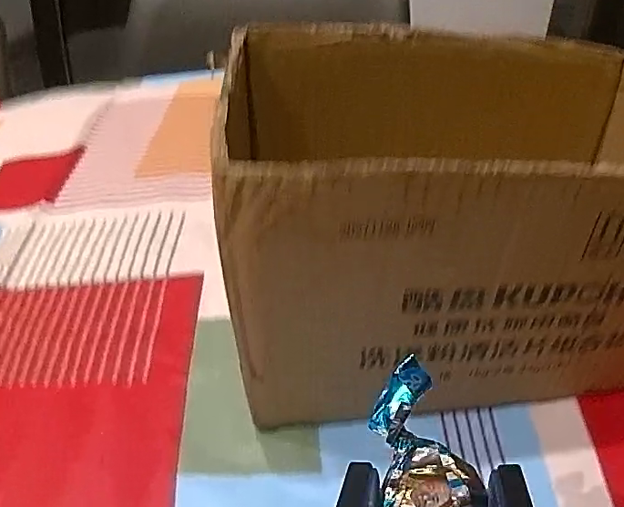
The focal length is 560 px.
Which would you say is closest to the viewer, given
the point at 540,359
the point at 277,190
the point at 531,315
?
the point at 277,190

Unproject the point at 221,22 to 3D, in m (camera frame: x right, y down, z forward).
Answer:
(-0.127, -0.299, 0.681)

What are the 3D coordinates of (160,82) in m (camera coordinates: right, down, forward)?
(-0.186, -0.206, 0.637)

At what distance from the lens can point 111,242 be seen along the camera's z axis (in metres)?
0.402

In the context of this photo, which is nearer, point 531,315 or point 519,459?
point 531,315

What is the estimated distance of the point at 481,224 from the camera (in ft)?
0.628

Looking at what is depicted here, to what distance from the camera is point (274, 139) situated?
32.7 cm

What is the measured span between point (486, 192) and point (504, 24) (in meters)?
1.355

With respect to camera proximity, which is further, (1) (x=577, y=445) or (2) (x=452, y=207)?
(1) (x=577, y=445)

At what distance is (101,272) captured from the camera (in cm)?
37.7

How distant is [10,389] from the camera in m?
0.301

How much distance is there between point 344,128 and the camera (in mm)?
324

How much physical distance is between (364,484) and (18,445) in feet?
0.818

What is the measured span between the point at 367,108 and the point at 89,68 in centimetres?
284.4

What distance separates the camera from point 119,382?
30.3 cm

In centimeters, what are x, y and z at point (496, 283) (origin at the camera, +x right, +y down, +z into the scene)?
(7.2, 1.1, 21.1)

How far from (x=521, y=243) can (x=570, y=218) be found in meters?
0.021

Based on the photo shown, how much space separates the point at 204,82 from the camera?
2.055 feet

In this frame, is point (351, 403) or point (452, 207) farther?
point (351, 403)

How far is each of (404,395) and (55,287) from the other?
314 millimetres

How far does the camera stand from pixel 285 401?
0.256 meters

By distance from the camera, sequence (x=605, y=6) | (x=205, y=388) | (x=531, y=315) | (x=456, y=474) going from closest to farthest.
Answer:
(x=456, y=474) → (x=531, y=315) → (x=205, y=388) → (x=605, y=6)

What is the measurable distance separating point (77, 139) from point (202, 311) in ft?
1.007
